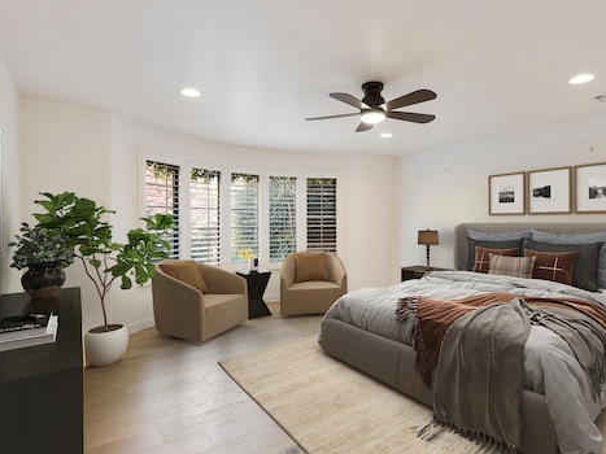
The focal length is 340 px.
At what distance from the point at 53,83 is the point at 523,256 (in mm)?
5143

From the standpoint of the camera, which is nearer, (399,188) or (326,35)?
(326,35)

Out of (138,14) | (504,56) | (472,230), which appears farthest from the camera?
(472,230)

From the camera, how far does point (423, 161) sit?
574 cm

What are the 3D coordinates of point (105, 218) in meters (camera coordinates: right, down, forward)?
(-2.18, -0.10, 3.94)

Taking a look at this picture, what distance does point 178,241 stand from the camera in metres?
4.90

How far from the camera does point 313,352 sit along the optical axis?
11.6ft

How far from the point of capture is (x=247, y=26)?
2.17m

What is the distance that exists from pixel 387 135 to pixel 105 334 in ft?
13.2

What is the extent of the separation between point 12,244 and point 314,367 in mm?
2473

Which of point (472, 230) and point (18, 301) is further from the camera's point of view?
point (472, 230)

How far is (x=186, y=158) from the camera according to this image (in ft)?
16.3

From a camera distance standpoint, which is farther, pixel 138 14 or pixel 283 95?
pixel 283 95

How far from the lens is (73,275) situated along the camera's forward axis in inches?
145

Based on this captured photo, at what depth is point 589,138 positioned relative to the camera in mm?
3798

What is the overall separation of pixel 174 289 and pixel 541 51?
397 centimetres

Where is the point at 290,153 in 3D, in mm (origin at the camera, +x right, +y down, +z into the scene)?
(-203, -1257, 5881)

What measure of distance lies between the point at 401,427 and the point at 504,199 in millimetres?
3588

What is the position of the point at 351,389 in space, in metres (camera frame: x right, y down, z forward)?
(0.40, 1.31, 2.76)

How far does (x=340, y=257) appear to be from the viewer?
241 inches

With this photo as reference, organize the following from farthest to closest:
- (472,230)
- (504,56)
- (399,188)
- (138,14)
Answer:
(399,188), (472,230), (504,56), (138,14)

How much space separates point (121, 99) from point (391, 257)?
482cm

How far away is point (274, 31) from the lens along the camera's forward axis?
2.21 metres
